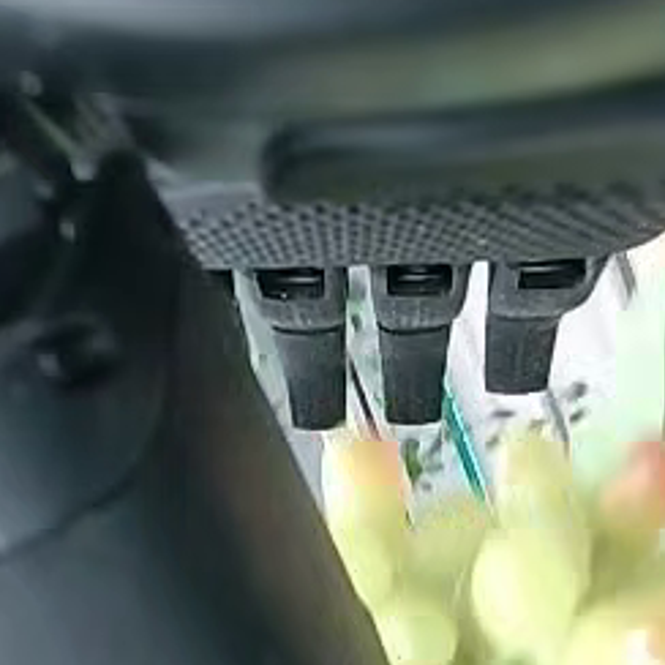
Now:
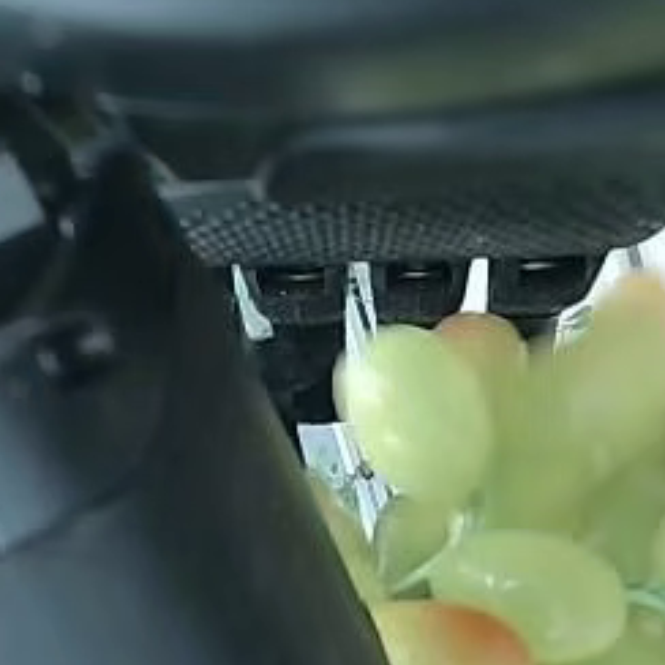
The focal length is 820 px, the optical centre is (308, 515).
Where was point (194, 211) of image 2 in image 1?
on the gripper
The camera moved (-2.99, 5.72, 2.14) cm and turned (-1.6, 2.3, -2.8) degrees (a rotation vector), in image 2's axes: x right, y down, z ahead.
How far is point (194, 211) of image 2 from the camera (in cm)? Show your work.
Match in image 1: it moves with the camera, so can't triangulate
Depth by eye ≈ 7.3 cm
